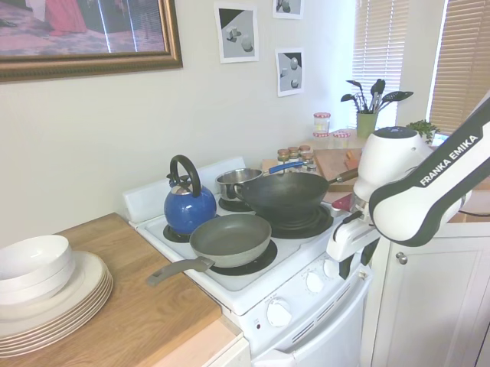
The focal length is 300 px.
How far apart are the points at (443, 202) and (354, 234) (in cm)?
21.1
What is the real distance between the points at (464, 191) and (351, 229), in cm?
22.5
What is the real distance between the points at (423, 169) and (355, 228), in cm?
20.9
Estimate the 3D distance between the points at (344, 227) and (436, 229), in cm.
17.6
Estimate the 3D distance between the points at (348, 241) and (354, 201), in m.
0.077
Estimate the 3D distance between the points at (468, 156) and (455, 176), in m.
0.027
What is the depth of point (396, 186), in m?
0.422
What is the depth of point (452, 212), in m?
0.438
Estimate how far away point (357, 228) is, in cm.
56.9
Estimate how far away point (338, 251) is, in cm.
57.8
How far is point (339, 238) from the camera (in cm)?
57.0
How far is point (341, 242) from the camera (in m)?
0.569
